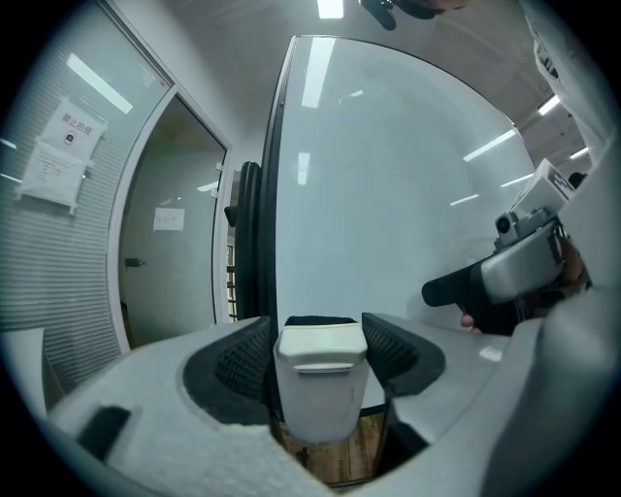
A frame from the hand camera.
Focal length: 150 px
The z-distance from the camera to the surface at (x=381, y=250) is 148 mm.
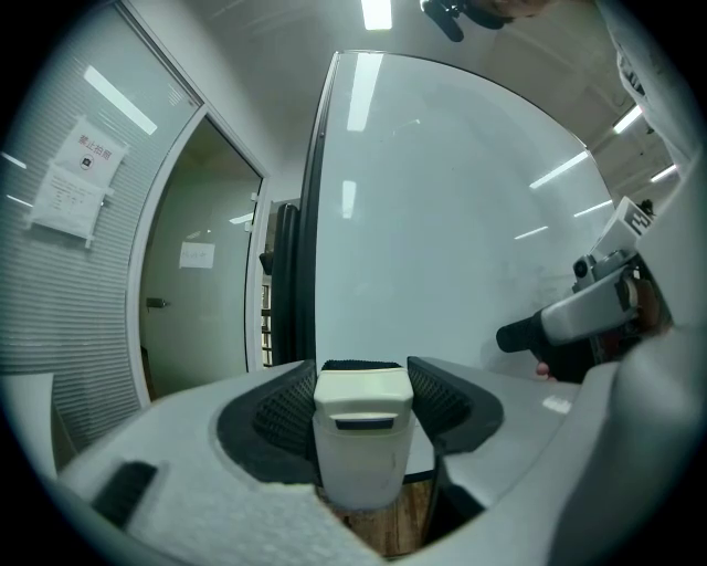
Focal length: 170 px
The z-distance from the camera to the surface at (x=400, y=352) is 146 mm.
